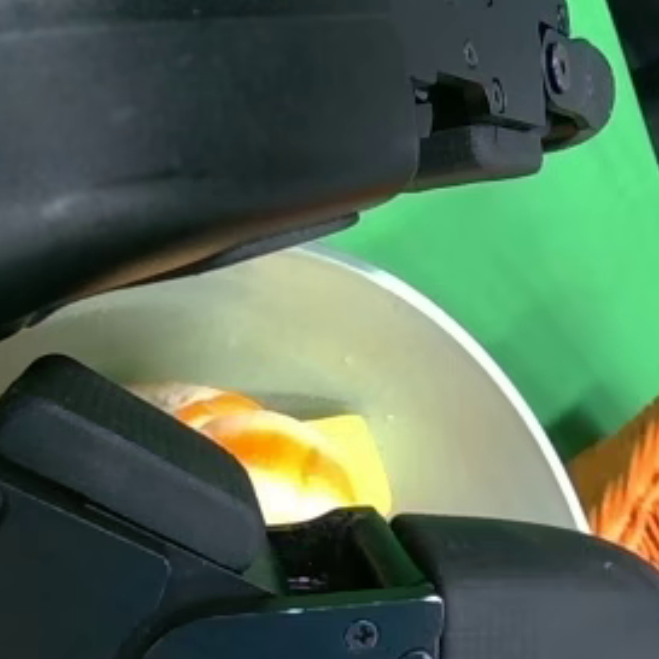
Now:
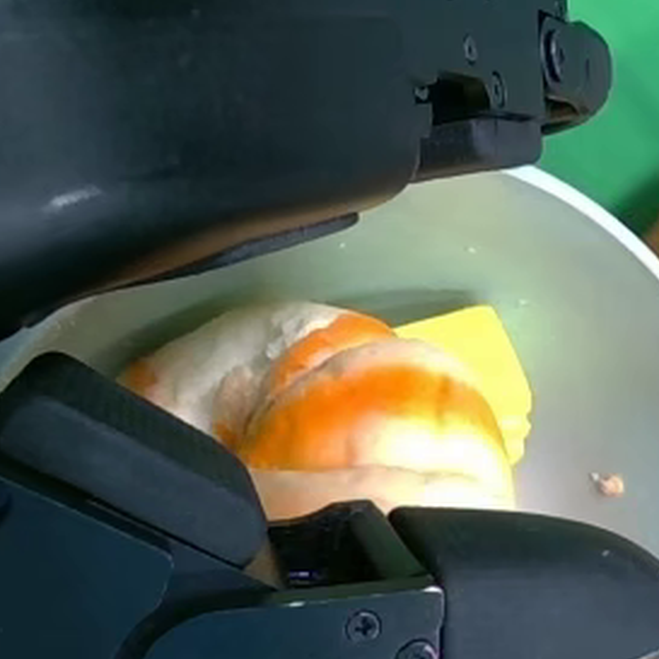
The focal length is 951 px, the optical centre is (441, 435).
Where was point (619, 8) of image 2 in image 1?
[500, 290]
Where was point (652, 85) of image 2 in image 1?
[529, 360]
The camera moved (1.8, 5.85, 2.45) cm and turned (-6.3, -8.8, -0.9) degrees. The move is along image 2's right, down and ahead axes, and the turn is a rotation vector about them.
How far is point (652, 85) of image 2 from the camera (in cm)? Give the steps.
Match in image 1: (529, 360)
Lens distortion: small
With the camera's turn undone = (529, 360) rotated by (6.3, 8.8, 0.9) degrees = (684, 252)
Shift in y = 252 - 85 = 167 px
Pixels from centre = 252 - 435 = -183 px
Depth = (focal length × move down - pixels from centre × move ahead) / shift = (951 × 5.85 - (-183) × 2.45) / 167 = (5563.35 - (-448.35)) / 167 = 6011.7 / 167 = 36.0 cm
